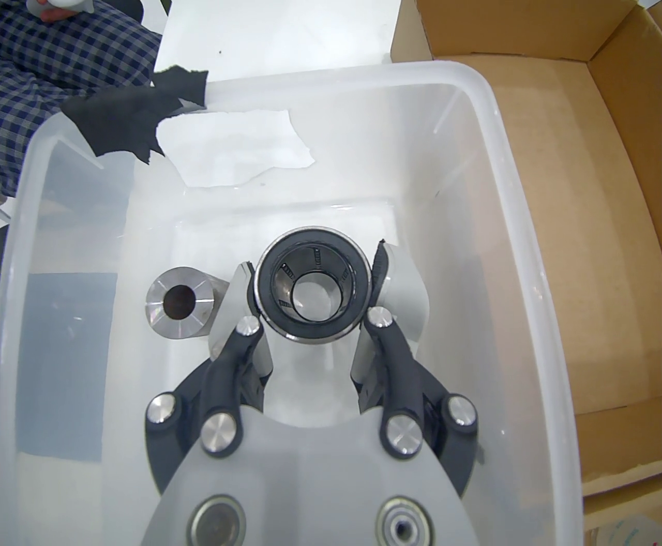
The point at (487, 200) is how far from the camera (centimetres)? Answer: 9.1
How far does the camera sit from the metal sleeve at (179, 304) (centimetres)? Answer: 12.9
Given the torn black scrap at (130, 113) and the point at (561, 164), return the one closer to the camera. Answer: torn black scrap at (130, 113)
